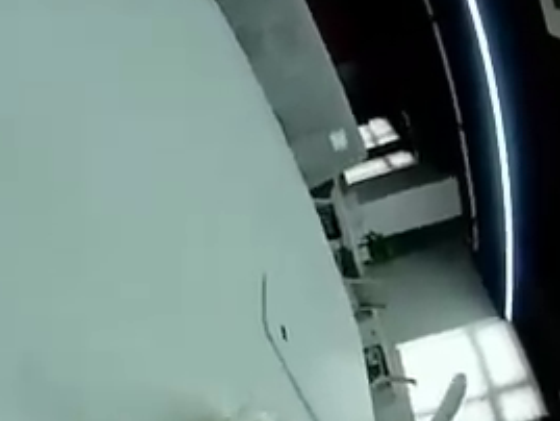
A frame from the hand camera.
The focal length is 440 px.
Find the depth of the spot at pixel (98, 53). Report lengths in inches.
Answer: The estimated depth of the spot at pixel (98, 53) from the camera is 6.9 in.
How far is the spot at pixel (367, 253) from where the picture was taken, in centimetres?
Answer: The spot at pixel (367, 253) lies at roughly 469.0 cm from the camera.
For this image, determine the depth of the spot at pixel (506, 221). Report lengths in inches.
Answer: Along the camera's viewing axis, the spot at pixel (506, 221) is 170.2 in out.
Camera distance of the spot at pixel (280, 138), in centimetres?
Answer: Measured from the camera, the spot at pixel (280, 138) is 71.9 cm away.
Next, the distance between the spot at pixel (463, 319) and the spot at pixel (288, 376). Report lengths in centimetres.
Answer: From the spot at pixel (463, 319) to the spot at pixel (288, 376) it is 582.1 cm.
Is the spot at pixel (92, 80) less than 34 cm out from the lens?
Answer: Yep
